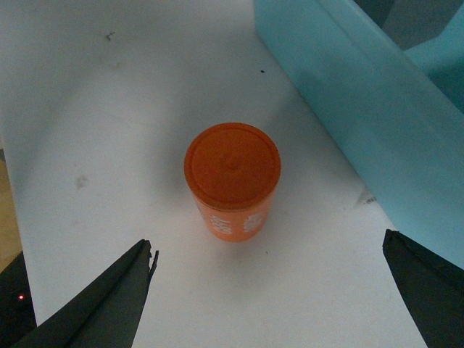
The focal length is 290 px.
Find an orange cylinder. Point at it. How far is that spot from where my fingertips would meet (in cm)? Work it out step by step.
Where the fingertips would meet: pixel (255, 242), depth ~ 10.0 cm
Orange cylinder: pixel (233, 159), depth ~ 13.7 cm
Forward = object depth - fingertip depth = 13.7 - 10.0 = 3.7 cm
Right of the fingertips ~ -0.8 cm
Down from the fingertips ~ -3.1 cm
Total distance = sqrt(forward**2 + right**2 + down**2) = sqrt(3.7**2 + (-0.8)**2 + (-3.1)**2) = 4.9 cm
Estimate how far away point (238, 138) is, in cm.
14.1
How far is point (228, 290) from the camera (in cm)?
18.7
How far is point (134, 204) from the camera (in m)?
0.210
